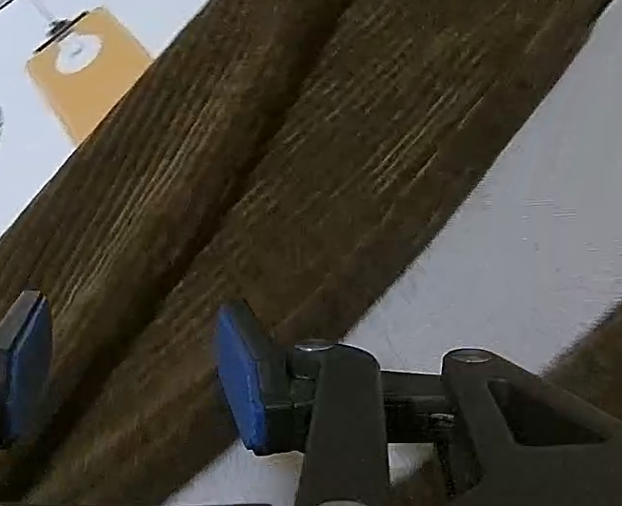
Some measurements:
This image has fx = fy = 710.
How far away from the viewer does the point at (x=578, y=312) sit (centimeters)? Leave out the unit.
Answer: 22.6
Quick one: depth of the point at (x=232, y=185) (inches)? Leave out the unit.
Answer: 11.4
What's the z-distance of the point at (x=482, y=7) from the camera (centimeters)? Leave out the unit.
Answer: 29.8
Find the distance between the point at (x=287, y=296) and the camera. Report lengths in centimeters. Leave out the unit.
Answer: 25.9
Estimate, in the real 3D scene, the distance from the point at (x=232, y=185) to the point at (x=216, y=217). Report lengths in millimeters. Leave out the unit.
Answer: 15
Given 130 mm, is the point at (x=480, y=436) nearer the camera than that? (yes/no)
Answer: Yes.
